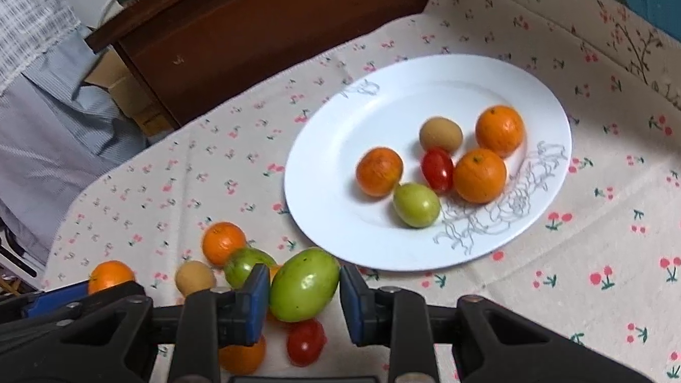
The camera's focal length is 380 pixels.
Distance to the camera of the red tomato at pixel (438, 170), compared with the green tomato at pixel (305, 284): farther.
the on-screen vertical direction for getting the green fruit at pixel (416, 204) to the green tomato at pixel (305, 284) is down
To reach the red tomato at pixel (438, 170), the green tomato at pixel (305, 284) would have to move horizontally in the image, toward the right.
The green tomato at pixel (305, 284) is the target; the vertical direction the red tomato at pixel (438, 170) needs to travel in the image is down.
The green tomato at pixel (305, 284), as compared with the green fruit at pixel (416, 204), is found further to the left in the image.
